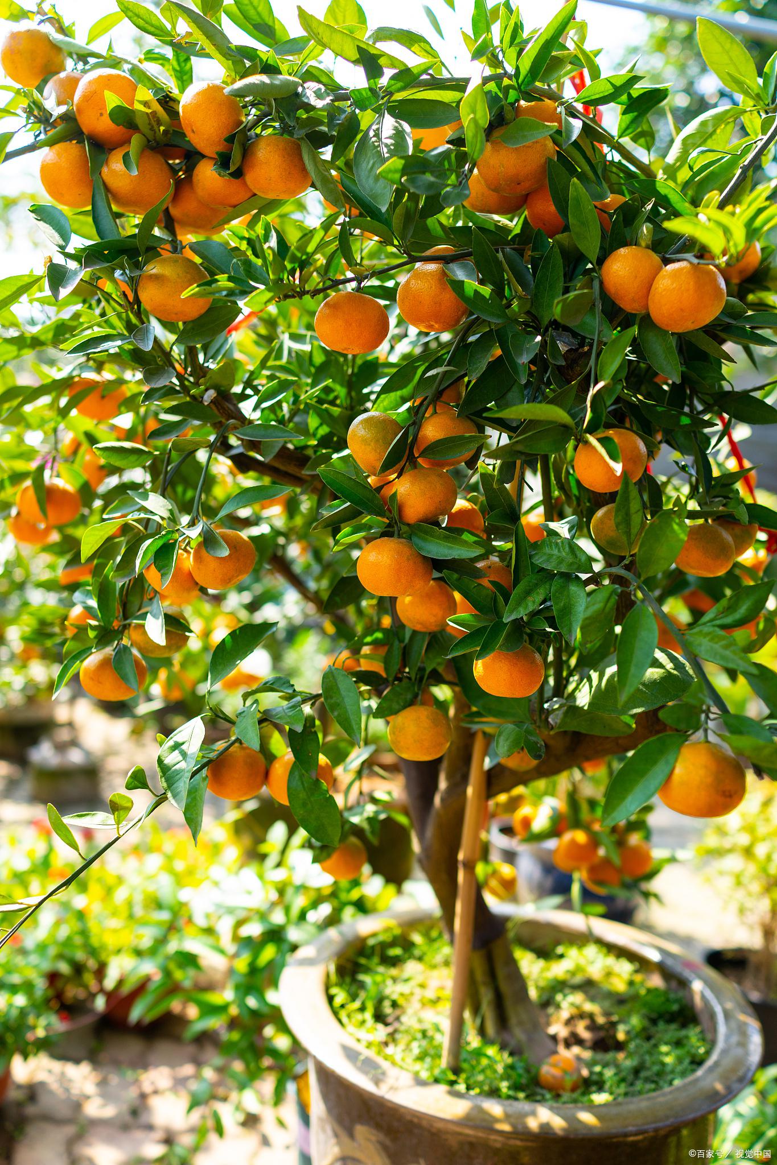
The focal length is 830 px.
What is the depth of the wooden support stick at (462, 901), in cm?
76.8
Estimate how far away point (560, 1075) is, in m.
0.82
